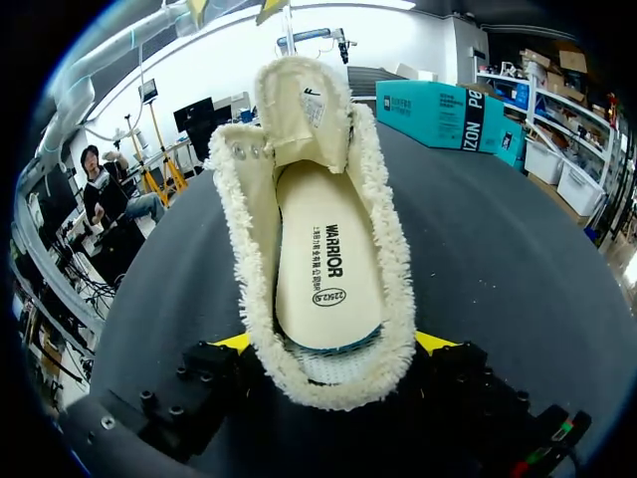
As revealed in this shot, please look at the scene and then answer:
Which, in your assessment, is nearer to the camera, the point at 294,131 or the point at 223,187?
the point at 223,187

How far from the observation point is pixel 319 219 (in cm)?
12.6

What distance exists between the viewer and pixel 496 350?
8.9cm

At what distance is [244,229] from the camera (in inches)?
3.06

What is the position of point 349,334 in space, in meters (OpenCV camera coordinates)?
(0.008, 0.035, 0.086)

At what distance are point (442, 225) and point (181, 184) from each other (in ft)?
10.22

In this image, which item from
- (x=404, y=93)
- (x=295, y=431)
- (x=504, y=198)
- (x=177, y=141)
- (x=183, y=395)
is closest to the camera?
(x=183, y=395)

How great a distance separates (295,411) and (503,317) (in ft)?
0.47

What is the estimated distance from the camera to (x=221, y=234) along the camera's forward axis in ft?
0.63

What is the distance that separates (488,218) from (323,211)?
0.598 ft

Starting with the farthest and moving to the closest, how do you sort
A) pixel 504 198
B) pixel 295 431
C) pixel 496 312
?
pixel 504 198
pixel 496 312
pixel 295 431

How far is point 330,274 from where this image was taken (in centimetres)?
10.4

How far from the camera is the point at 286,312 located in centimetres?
9.5

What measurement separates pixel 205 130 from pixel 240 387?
2716 mm

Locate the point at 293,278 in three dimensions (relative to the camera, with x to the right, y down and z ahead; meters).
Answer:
(-0.020, 0.013, 0.106)

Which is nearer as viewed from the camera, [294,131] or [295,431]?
[295,431]

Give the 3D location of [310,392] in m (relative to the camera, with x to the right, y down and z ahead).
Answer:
(-0.007, 0.046, 0.057)

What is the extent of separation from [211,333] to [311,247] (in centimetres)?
8.9

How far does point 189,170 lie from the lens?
2758 mm

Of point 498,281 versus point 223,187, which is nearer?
point 223,187

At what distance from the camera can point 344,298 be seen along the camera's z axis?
95 millimetres

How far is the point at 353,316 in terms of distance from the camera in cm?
9.0

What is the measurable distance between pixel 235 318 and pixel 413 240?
5.81 inches
